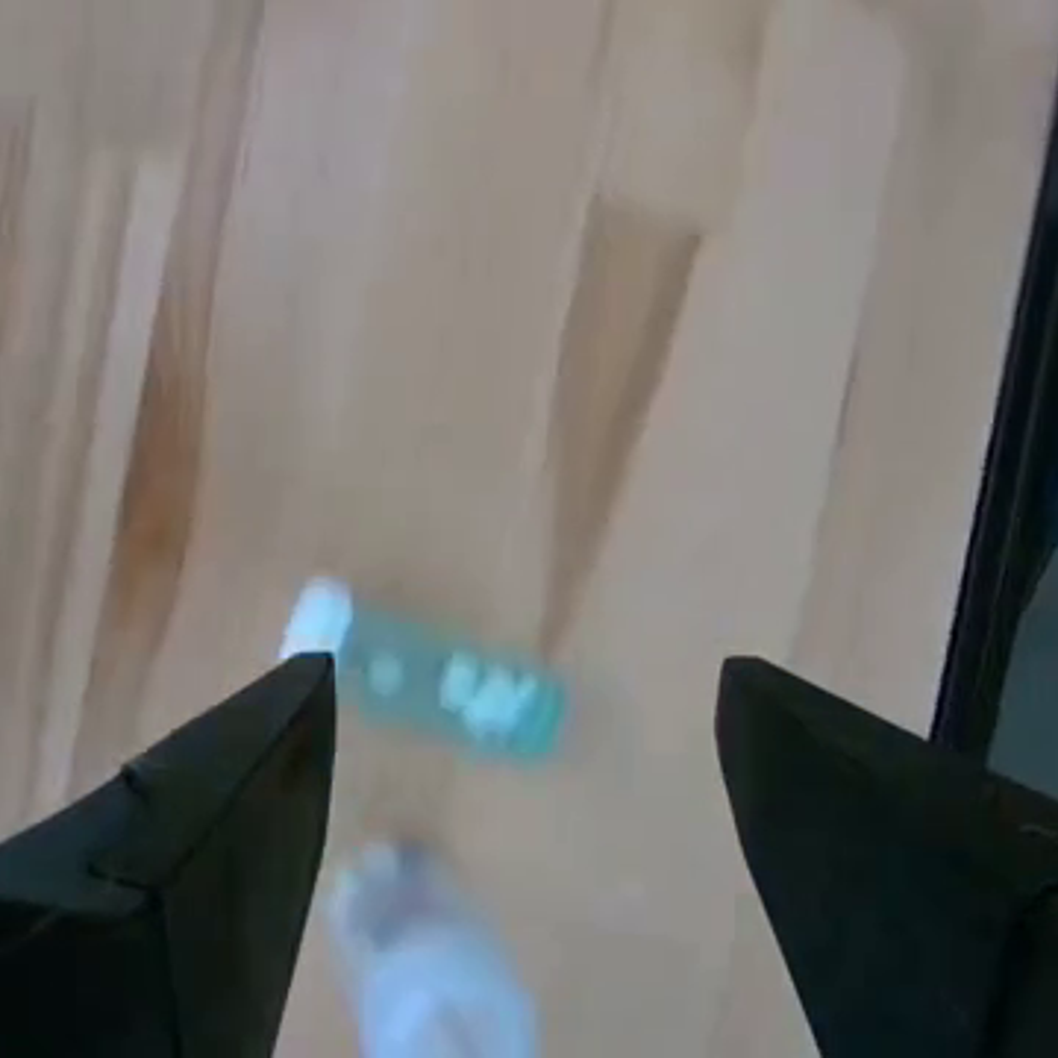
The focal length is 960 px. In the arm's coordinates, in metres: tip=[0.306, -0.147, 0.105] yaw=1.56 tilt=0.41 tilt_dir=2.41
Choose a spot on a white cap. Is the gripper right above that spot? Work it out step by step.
White cap: at (324, 603)
Spot straight below the gripper: (364, 597)
Error right in the picture: about -0.009 m
Error up in the picture: about 0.000 m
Picture right, in the arm's axes = (cos(yaw), sin(yaw)) = (cos(1.56), sin(1.56)) = (0.011, 1.000)
Picture up, in the arm's axes = (-sin(yaw), cos(yaw)) = (-1.000, 0.011)
Move = error right * picture right + error up * picture up = -0.009 * (0.011, 1.000) + 0.000 * (-1.000, 0.011) = (0.000, -0.009) m
Target = tip + move = (0.306, -0.147) + (0.000, -0.009) = (0.306, -0.156) m
Distance to move = sqrt(0.000^2 + (-0.009)^2) = 0.009 m
Lined up (within 0.02 m)? 0.009 < 0.02, so yes
